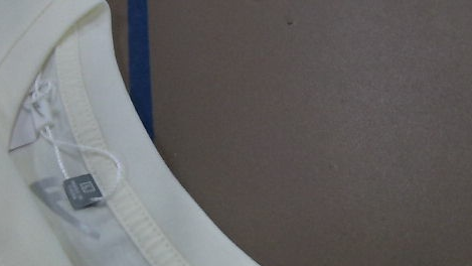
width of the small label located at 81,187, in millimetres?
Answer: 12 millimeters
Please report the distance between the lens and the small label located at 81,187. (Unit: millimetres)
Answer: 198 millimeters
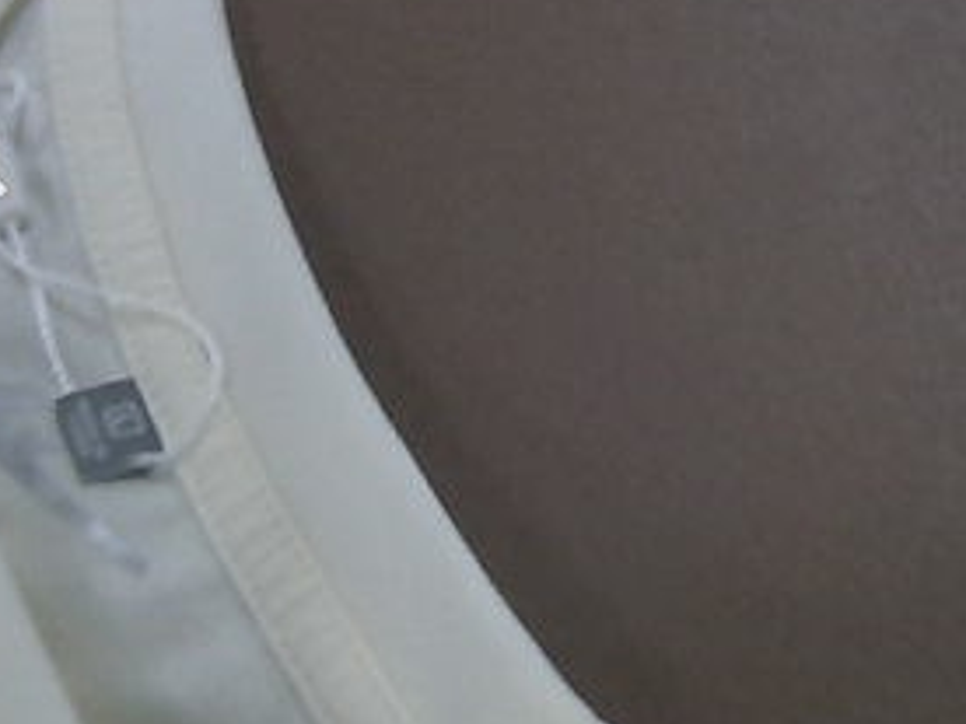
Please report the distance between the lens and the small label located at 110,431. (Unit: millimetres)
Answer: 216 millimeters
